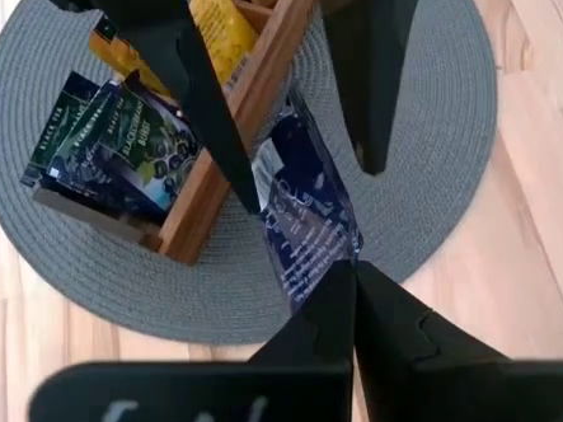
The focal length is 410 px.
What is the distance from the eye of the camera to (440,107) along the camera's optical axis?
27.7 cm

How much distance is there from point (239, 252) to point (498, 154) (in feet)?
0.60

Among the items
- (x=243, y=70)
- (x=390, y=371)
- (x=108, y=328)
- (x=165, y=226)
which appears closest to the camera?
(x=390, y=371)

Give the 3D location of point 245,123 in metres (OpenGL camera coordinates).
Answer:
(-0.022, 0.054, -0.259)

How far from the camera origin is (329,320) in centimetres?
7.1

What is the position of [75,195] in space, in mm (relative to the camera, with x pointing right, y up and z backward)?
(-107, 8, -224)

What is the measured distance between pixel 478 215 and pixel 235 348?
175mm

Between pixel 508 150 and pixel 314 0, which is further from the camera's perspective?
pixel 314 0

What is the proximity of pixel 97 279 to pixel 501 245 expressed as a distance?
25.9 centimetres

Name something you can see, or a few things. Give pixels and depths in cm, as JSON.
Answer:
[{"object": "wooden tray", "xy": [253, 98], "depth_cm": 25.5}, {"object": "dark blue tea sachet", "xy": [306, 214], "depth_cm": 12.3}]

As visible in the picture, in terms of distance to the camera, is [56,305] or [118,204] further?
[56,305]

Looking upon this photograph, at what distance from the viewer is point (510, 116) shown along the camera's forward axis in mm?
271

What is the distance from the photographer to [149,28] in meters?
0.10

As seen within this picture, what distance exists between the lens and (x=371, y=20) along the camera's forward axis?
0.11m

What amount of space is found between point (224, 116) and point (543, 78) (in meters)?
0.27

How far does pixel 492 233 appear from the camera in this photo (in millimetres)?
252

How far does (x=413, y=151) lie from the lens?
10.65 inches

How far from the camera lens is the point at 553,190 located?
0.25 metres
